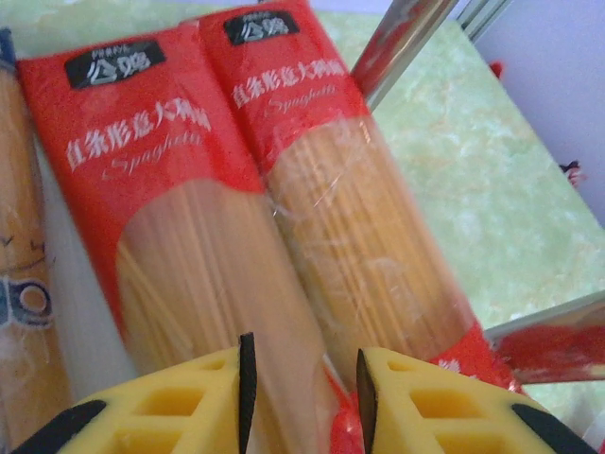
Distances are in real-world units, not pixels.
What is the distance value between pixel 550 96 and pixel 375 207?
44.4cm

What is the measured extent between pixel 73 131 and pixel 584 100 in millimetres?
530

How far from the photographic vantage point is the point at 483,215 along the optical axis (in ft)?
1.162

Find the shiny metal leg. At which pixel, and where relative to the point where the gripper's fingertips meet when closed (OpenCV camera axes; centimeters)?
[406, 39], offset (4.9, -12.0, 8.3)

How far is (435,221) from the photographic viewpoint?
0.327 metres

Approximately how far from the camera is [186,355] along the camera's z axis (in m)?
0.119

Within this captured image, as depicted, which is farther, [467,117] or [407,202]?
[467,117]

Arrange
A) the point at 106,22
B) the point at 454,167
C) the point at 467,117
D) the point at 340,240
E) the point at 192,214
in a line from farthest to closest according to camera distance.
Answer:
the point at 467,117 > the point at 454,167 > the point at 106,22 > the point at 340,240 > the point at 192,214

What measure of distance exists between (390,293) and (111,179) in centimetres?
11.5

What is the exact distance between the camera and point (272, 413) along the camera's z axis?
0.111 metres

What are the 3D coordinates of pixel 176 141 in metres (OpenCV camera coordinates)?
(-0.049, -0.033, 0.143)

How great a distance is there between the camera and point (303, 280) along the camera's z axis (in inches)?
6.22

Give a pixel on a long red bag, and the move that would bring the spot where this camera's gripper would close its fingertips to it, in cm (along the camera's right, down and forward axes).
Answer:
(171, 237), offset (-4.7, -2.6, 3.4)

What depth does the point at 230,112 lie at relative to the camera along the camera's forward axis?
0.567 ft

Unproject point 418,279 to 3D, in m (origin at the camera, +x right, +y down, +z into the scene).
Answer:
(0.047, 0.022, 0.152)

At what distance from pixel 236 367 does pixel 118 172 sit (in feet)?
0.313

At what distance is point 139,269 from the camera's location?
12.7cm

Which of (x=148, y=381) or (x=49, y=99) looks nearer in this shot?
(x=148, y=381)

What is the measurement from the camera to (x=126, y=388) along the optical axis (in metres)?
0.068
